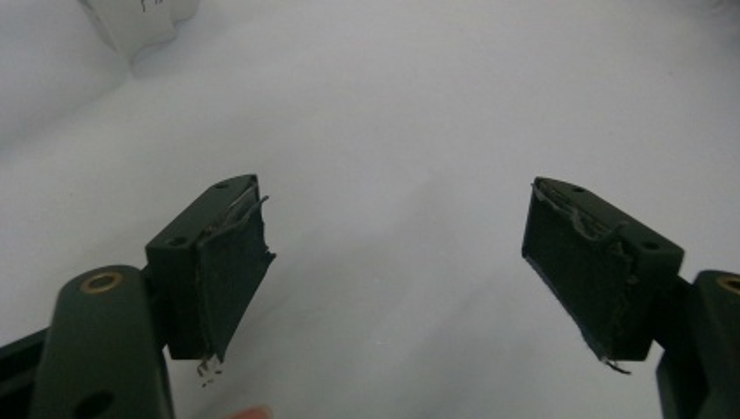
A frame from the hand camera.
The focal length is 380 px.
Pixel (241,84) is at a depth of 15.5 centimetres.
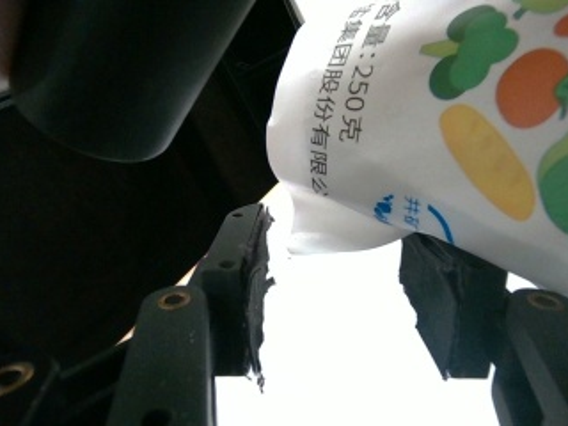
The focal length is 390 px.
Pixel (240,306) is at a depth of 7.9 centimetres.
